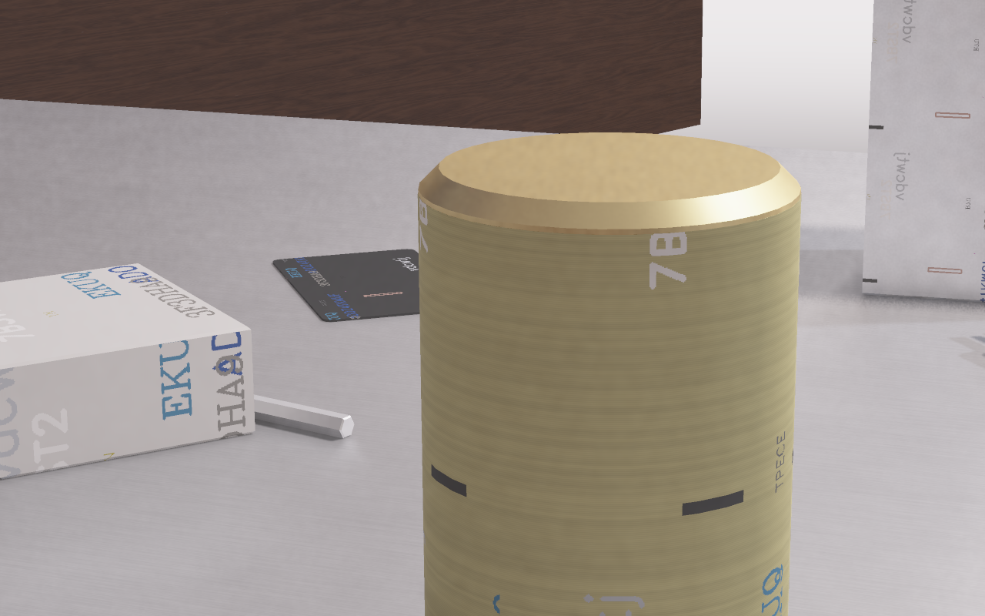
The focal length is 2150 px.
Along the viewing direction, how far away is the card at [356, 283]? Answer in a sentence. Answer: The distance from the camera to the card at [356, 283] comes out to 756 millimeters.
Q: distance between the spot at [492, 185] and the card at [356, 283]? Answer in a sentence. Answer: The distance from the spot at [492, 185] to the card at [356, 283] is 362 millimeters.
Which object, the spot at [91, 135] or the spot at [179, 340], has more distance to the camera? Answer in a sentence. Answer: Seen from the camera, of the spot at [91, 135] and the spot at [179, 340] the further one is the spot at [91, 135].
What is the distance between the spot at [521, 47] and the spot at [91, 135], measured point to point? Answer in a sentence. Answer: The straight-line distance between the spot at [521, 47] and the spot at [91, 135] is 4483 millimeters.
